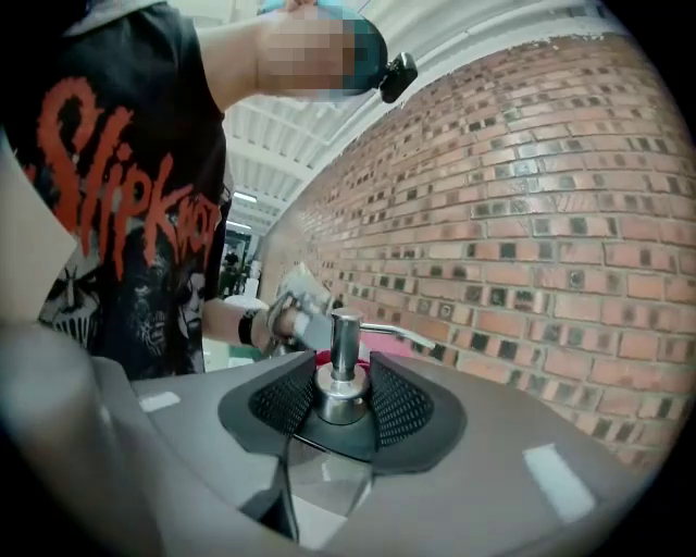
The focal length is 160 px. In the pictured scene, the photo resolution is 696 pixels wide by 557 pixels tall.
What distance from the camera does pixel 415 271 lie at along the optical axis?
56.0cm

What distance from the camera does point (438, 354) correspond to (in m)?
0.430

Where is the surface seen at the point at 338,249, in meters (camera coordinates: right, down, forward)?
(-0.045, -0.145, 1.056)

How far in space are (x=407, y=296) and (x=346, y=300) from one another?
388mm

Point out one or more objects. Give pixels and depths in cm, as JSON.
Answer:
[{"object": "dispenser", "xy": [343, 375], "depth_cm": 9.3}]

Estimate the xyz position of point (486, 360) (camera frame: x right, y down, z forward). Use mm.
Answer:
(361, 227, 316)

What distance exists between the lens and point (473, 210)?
1.342 ft

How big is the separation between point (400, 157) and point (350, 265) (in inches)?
24.74

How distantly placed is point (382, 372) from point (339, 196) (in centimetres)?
127.8

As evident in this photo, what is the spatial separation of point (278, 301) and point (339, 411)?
6.79 inches

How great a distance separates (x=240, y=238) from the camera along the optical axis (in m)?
3.856

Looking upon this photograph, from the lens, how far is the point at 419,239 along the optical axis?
1.858ft

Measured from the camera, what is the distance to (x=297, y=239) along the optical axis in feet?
6.468

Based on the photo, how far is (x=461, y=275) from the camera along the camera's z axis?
1.384 ft

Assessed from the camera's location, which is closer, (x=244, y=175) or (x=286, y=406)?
(x=286, y=406)

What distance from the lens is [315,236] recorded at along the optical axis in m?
1.443

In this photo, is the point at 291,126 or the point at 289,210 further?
the point at 289,210

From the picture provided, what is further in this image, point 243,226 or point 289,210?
point 243,226
